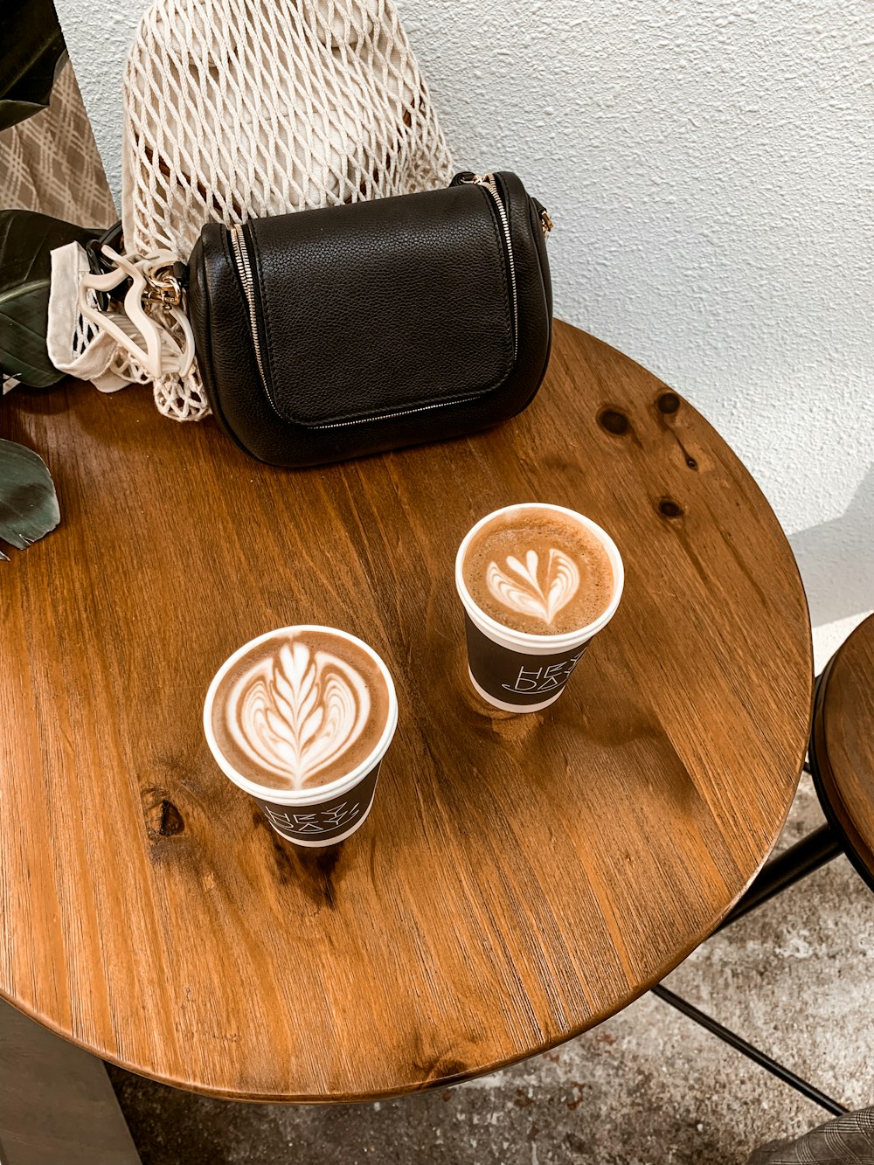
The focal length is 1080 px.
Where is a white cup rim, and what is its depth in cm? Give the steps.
Pixel: (317, 789)
Edges: (210, 749), (397, 703)
Size in the image = √((397 - 210)² + (749 - 703)²) = 193 px
Physical size ≈ 8.7 cm
Depth = focal length · physical size / size in the image = 1080 · 8.7 / 193 = 48.7 cm
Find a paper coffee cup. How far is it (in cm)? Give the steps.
Pixel: (313, 801)
Edges: (275, 632), (331, 843)
Size in the image = √((331 - 275)² + (843 - 632)²) = 218 px
Physical size ≈ 10.3 cm
Depth = focal length · physical size / size in the image = 1080 · 10.3 / 218 = 51.0 cm
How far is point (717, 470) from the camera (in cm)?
72.0
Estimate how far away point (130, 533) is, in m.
0.673
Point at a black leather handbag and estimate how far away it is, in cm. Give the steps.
Pixel: (374, 319)
Edges: (199, 364), (549, 280)
Size in the image = √((549 - 199)² + (364 - 280)²) = 360 px
Physical size ≈ 21.6 cm
Depth = focal length · physical size / size in the image = 1080 · 21.6 / 360 = 64.8 cm
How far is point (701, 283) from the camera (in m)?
0.915
